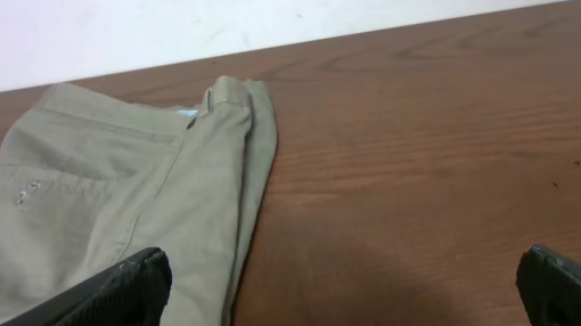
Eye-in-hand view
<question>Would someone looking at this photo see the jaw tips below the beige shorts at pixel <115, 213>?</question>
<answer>yes</answer>
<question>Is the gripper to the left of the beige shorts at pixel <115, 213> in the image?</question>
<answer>no</answer>
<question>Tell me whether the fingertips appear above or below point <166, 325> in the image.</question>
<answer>above</answer>
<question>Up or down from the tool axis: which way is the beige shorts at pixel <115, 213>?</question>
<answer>down</answer>
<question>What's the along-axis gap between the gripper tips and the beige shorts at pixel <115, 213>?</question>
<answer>roughly 16 cm</answer>
